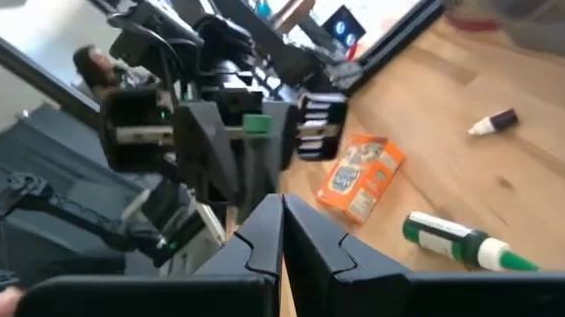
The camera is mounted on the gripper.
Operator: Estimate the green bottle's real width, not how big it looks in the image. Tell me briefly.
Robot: Best guess: 3.3 centimetres.
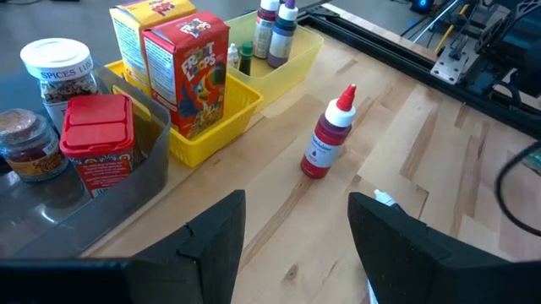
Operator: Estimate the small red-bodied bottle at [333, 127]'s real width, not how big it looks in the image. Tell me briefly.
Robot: Best guess: 3.3 centimetres.
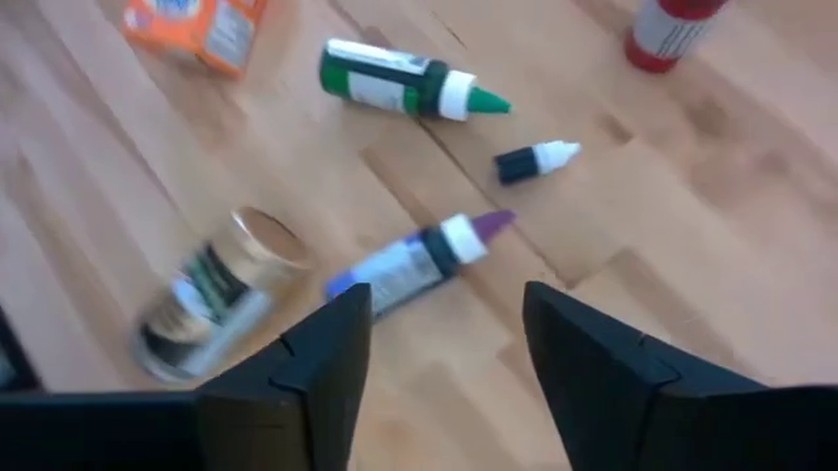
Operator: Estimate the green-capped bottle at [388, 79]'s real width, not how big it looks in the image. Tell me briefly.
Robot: Best guess: 3.3 centimetres.
